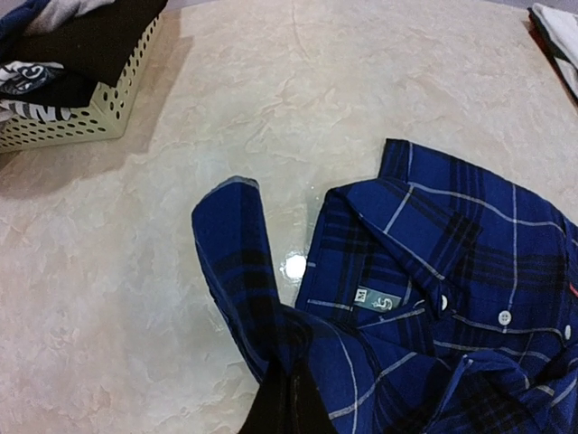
Prompt: When you look at this photo, can you tell me which of the two, the point at (x=108, y=292) or the point at (x=182, y=125), is positioned farther away from the camera that took it?
Response: point at (x=182, y=125)

Prompt: When you look at this photo, can you tell me which of the two, the point at (x=193, y=126) or the point at (x=42, y=45), is positioned farther away from the camera that took it?
Response: point at (x=193, y=126)

Prompt: When you look at this photo, can you tell me which of the two, the point at (x=41, y=219) or the point at (x=61, y=112), is positioned farther away from the camera that took it?
Response: point at (x=41, y=219)

Prompt: Say the depth of the point at (x=256, y=154). Give it in m. Just the number.
Response: 0.274

Prompt: In the actual world, the point at (x=108, y=292) is how far from the point at (x=61, y=112), in m? Just the number.
Response: 0.157

